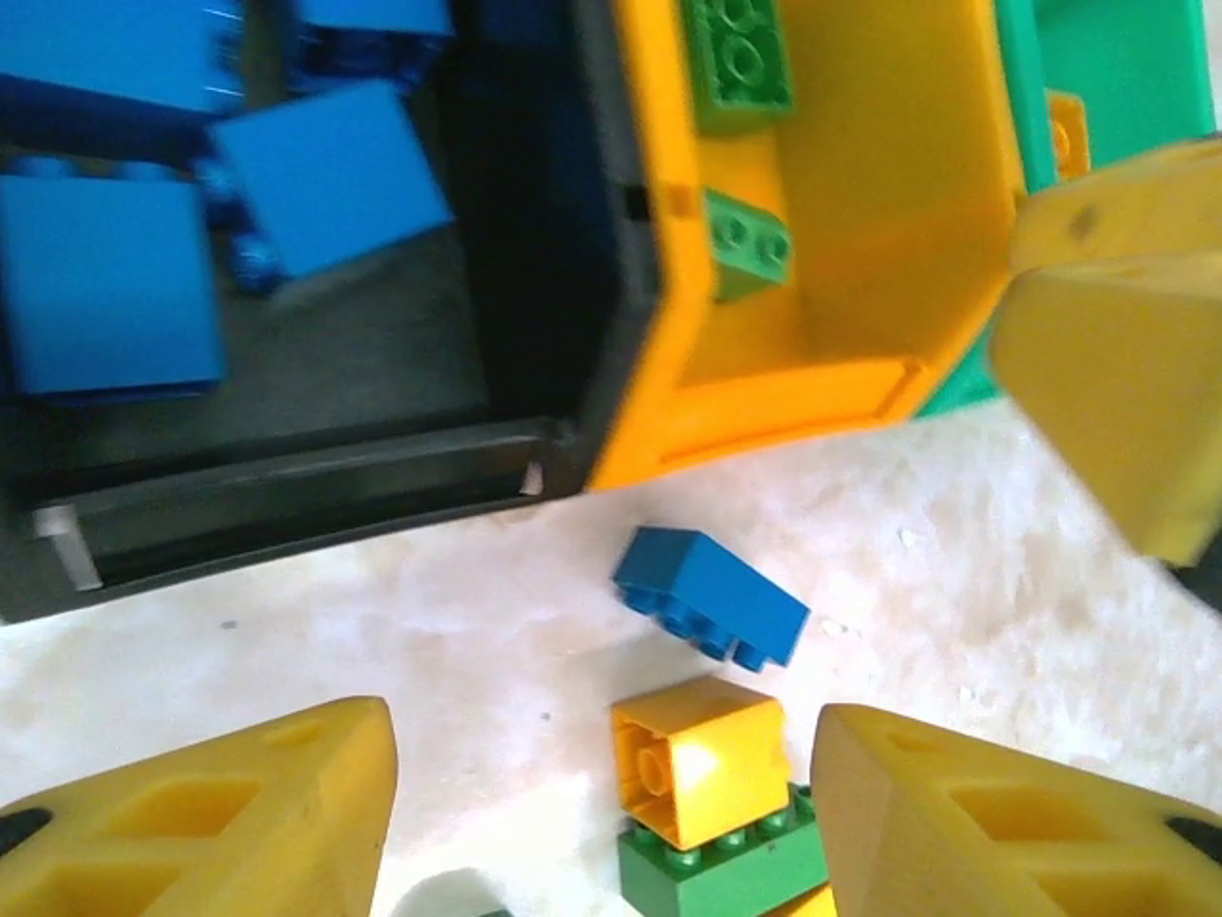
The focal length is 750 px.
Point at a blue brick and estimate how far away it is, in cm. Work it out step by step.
Pixel: (711, 598)
Edge pixels: (628, 547), (795, 648)
Apparent span = sqrt((795 - 628)^2 + (648 - 547)^2) = 195 px
Physical span ≈ 5.7 cm
Distance = focal length * physical span / apparent span = 750 * 5.7 / 195 = 21.9 cm
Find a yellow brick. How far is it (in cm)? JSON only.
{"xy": [697, 763], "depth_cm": 20.1}
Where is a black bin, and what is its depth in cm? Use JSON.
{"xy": [289, 488], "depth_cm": 14.5}
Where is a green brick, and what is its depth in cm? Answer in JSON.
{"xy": [736, 870], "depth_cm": 20.6}
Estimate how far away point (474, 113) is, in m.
0.18
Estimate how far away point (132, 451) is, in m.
0.17
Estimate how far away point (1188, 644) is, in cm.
39.6
